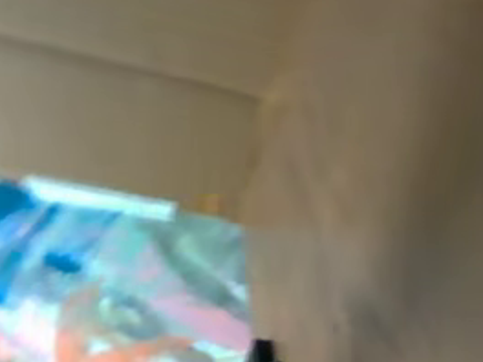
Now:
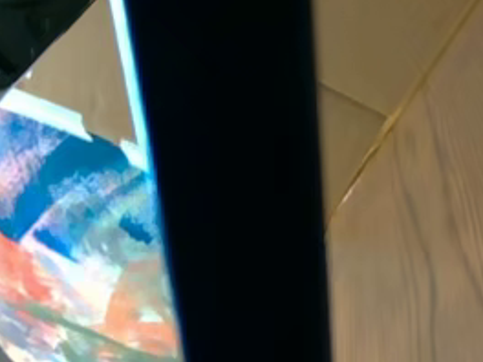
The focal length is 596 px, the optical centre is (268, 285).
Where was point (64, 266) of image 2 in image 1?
[2, 315]
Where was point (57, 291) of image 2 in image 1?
[2, 343]
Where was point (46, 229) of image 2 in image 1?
out of view
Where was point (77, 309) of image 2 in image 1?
[27, 356]
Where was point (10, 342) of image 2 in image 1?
out of view
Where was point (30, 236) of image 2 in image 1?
out of view
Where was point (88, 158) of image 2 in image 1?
out of view
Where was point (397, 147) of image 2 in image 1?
[277, 122]
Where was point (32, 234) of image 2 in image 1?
out of view
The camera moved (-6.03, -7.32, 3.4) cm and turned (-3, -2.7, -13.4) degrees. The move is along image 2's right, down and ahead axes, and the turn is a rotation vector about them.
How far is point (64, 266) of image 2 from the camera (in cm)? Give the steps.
Match in image 1: (2, 315)
Lens distortion: small
With the camera's turn undone = (2, 315) rotated by (3, 2.7, 13.4) degrees = (38, 226)
Parallax in y = 226 - 266 = -40 px
Pixels from centre = 226 - 285 = -59 px
Depth = (focal length × move down - pixels from centre × move ahead) / parallax = (596 × (-7.32) - (-59) × 3.4) / (-40) = (-4362.72 - (-200.6)) / (-40) = -4162.12 / (-40) = 104.1 cm
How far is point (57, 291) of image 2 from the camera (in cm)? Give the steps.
Match in image 1: (2, 343)
Lens distortion: small
With the camera's turn undone = (2, 343) rotated by (3, 2.7, 13.4) degrees = (33, 252)
Parallax in y = 252 - 291 = -39 px
Pixels from centre = 252 - 285 = -33 px
Depth = (focal length × move down - pixels from centre × move ahead) / parallax = (596 × (-7.32) - (-33) × 3.4) / (-39) = (-4362.72 - (-112.2)) / (-39) = -4250.52 / (-39) = 109.0 cm
